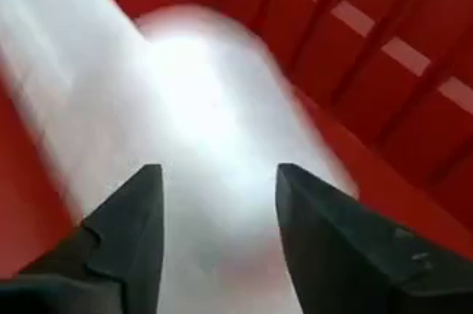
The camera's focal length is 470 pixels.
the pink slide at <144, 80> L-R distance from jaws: Left 0.02 meters
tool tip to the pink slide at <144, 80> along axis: 0.05 meters
